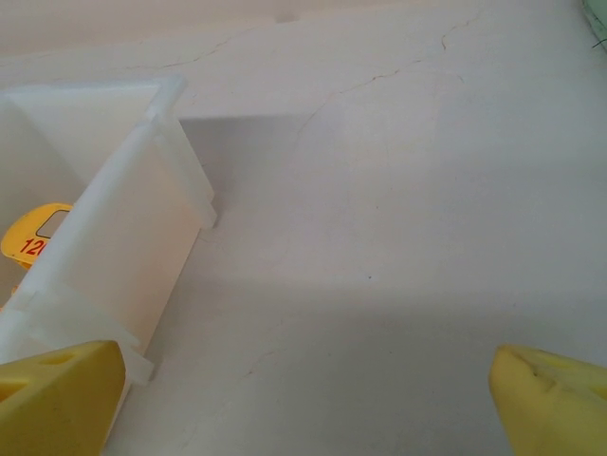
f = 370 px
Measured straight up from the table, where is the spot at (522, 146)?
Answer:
0.0 centimetres.
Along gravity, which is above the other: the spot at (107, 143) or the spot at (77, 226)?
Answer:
The spot at (77, 226).
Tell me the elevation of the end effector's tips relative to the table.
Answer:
6.9 centimetres.
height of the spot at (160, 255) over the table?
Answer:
2.7 centimetres.
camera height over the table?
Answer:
16.2 centimetres.
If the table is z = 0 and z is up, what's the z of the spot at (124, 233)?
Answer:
5.6 centimetres.
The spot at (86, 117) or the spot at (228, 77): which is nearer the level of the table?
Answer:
The spot at (228, 77).
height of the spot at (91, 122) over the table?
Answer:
6.6 centimetres.
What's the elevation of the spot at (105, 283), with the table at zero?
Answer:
5.1 centimetres.
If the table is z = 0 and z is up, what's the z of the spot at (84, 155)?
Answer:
4.7 centimetres.
